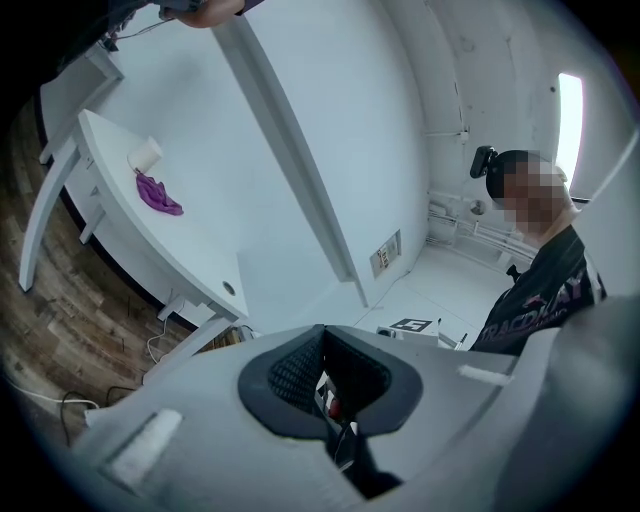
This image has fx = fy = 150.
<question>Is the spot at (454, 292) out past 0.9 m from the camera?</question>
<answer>yes</answer>
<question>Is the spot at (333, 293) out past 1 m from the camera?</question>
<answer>yes</answer>
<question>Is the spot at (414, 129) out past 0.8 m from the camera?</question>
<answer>yes</answer>
